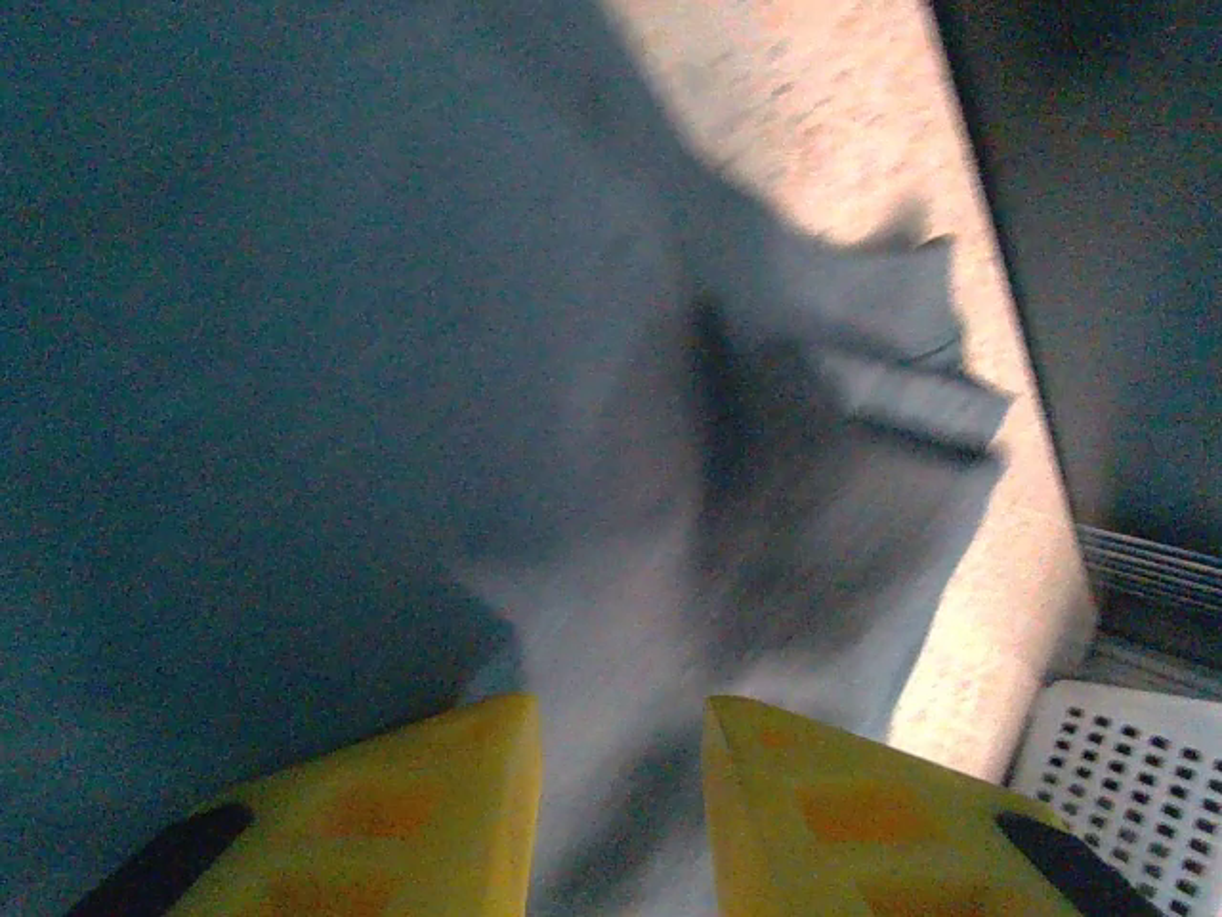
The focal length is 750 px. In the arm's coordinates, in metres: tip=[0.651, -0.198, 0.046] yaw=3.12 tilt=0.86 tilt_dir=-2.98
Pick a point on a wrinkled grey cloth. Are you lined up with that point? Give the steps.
Wrinkled grey cloth: at (422, 396)
Spot straight below the gripper: (520, 669)
Error right in the image: about -0.010 m
Error up in the image: about 0.042 m
Image right, in the arm's axes = (cos(yaw), sin(yaw)) = (cos(3.12), sin(3.12)) = (-1.000, 0.022)
Image up, in the arm's axes = (-sin(yaw), cos(yaw)) = (-0.022, -1.000)
Move = error right * image right + error up * image up = -0.010 * (-1.000, 0.022) + 0.042 * (-0.022, -1.000) = (0.009, -0.042) m
New position = tip + move = (0.651, -0.198) + (0.009, -0.042) = (0.660, -0.240) m
Distance to move = sqrt(0.009^2 + (-0.042)^2) = 0.043 m
Lined up (within 0.02 m)? 0.043 >= 0.02, so no
